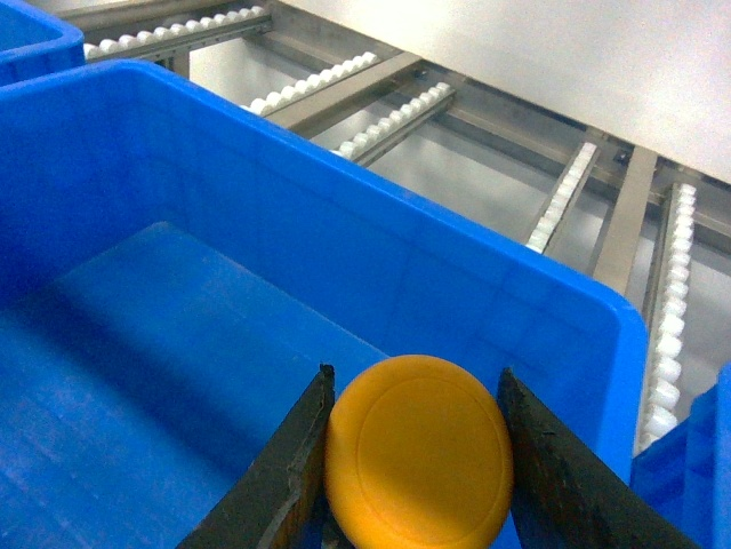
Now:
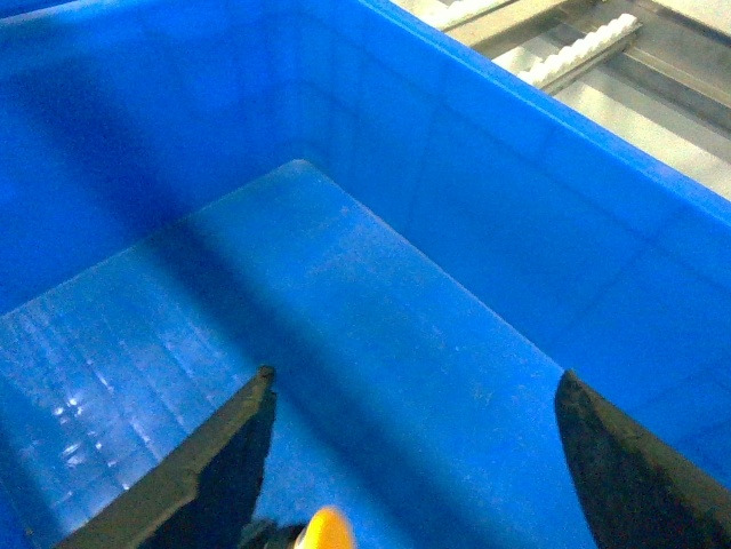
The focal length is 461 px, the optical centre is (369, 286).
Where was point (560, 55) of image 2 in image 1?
[390, 117]
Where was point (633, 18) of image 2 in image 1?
[447, 86]
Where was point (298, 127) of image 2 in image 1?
[155, 194]
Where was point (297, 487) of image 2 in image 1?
[173, 495]
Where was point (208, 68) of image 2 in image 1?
[59, 151]
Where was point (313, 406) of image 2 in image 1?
[184, 425]
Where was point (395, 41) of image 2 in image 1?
[216, 121]
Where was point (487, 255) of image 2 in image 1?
[320, 278]
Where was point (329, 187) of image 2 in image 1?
[189, 242]
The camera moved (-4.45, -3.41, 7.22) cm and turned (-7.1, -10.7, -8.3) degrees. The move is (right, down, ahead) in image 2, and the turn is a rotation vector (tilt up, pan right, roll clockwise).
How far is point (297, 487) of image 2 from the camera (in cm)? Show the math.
Match in image 1: (173, 495)
Lens distortion: small
Without the rotation = (173, 495) rotated by (7.1, 10.7, 8.3) degrees = (253, 398)
Disparity in y = 398 − 487 = -89 px
Pixels from centre = 398 − 286 = 112 px
Depth = (focal length × move down − pixels from centre × move ahead) / disparity = (461 × (-3.41) − 112 × 7.22) / (-89) = (-1572.01 − 808.64) / (-89) = -2380.65 / (-89) = 26.7 cm
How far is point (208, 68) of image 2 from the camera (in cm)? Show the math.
Match in image 1: (59, 151)
Lens distortion: small
Without the rotation = (59, 151) rotated by (7.1, 10.7, 8.3) degrees = (184, 67)
Disparity in x = 184 − 208 = -24 px
Pixels from centre = 184 − 369 = -185 px
Depth = (focal length × move right − pixels from centre × move ahead) / disparity = (461 × (-4.45) − (-185) × 7.22) / (-24) = (-2051.45 − (-1335.7)) / (-24) = -715.75 / (-24) = 29.8 cm
